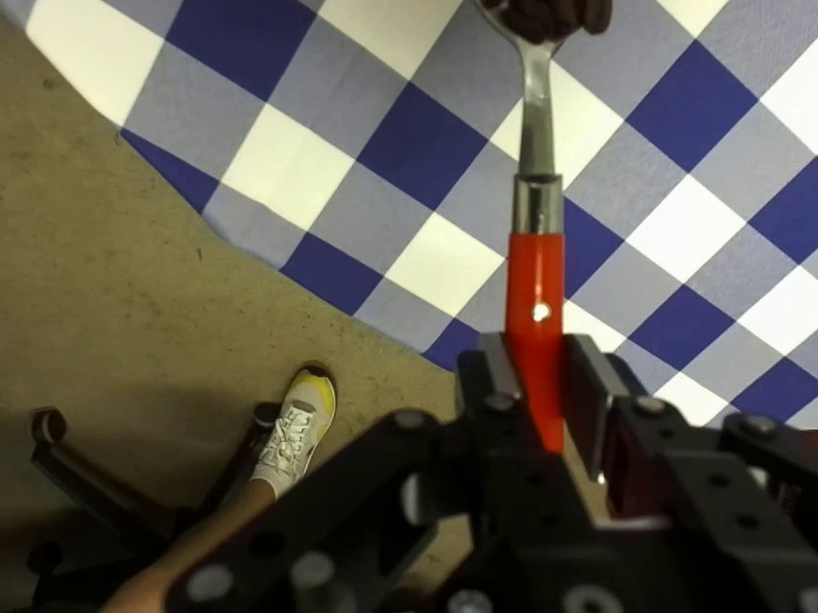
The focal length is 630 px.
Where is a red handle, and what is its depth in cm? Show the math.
Pixel: (534, 269)
Endpoints: (509, 342), (560, 343)
Size in pixels = √((560 - 509)² + (343 - 342)²) = 51 px
Real size ≈ 1.3 cm
Distance from the camera = focal length × real size / size in pixels = 630 × 1.3 / 51 = 16.1 cm
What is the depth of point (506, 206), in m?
0.291
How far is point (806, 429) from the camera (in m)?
0.392
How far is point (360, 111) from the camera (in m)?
0.262
